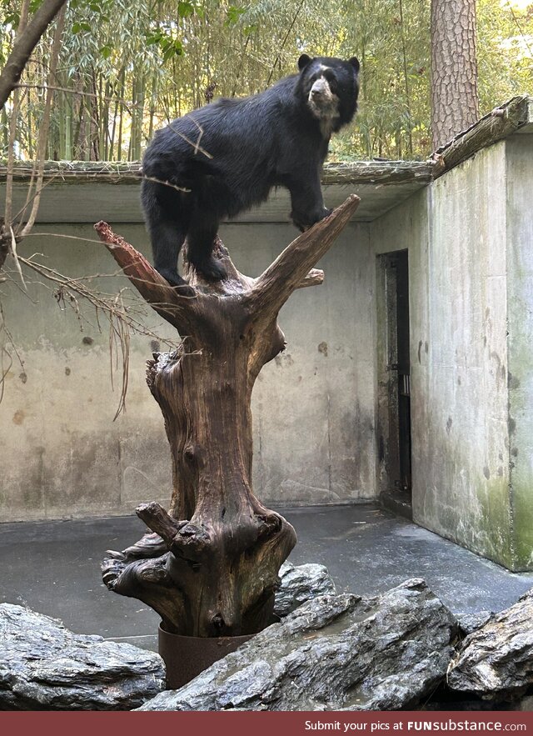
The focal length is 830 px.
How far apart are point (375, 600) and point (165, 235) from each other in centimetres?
165

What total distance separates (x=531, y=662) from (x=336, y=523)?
12.9 feet

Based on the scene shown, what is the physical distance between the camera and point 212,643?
3.12 m

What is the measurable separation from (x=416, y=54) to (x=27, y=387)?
4.82 m

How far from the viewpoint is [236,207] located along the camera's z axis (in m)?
3.31

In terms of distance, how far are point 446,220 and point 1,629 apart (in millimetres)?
3978

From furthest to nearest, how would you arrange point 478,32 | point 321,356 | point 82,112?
point 478,32, point 321,356, point 82,112

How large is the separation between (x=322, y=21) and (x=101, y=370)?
11.7 feet

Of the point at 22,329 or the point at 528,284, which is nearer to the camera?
the point at 528,284

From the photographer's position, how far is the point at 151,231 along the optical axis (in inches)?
131

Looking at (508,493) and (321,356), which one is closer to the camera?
(508,493)

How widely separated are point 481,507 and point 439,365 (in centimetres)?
116

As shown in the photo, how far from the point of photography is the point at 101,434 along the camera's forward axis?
706 centimetres

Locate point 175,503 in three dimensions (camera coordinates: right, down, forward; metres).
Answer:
(-0.39, 0.58, 3.55)

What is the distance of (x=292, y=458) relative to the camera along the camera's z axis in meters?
7.28

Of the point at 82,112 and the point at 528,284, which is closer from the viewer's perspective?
the point at 528,284

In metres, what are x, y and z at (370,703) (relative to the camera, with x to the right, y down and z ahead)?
(0.33, 1.06, 2.63)

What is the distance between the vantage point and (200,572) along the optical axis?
3.12 meters

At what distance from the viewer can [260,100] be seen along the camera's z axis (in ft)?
10.9

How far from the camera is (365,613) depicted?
3148mm

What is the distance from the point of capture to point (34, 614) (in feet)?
12.0

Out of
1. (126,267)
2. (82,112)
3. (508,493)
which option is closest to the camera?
(126,267)

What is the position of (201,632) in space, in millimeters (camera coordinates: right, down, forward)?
(-245, 1004, 3174)
